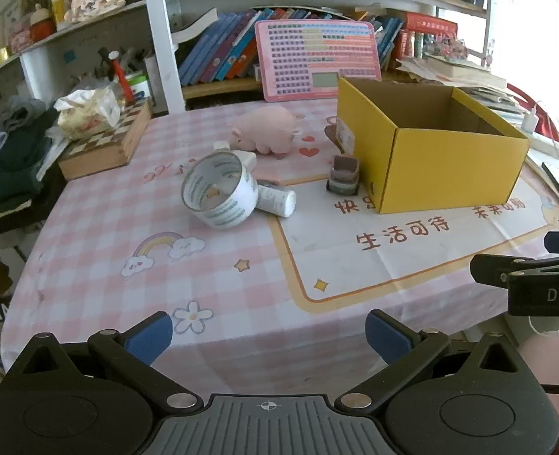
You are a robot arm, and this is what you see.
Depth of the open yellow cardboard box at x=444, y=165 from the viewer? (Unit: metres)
about 0.316 m
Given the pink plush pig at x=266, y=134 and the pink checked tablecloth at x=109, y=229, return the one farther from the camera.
the pink plush pig
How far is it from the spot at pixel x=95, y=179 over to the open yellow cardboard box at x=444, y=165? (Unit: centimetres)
about 55.4 cm
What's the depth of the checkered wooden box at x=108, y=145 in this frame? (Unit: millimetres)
about 458 mm
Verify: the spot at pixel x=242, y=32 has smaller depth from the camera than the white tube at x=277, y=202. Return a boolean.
false
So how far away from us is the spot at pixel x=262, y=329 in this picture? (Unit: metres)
about 0.254 m
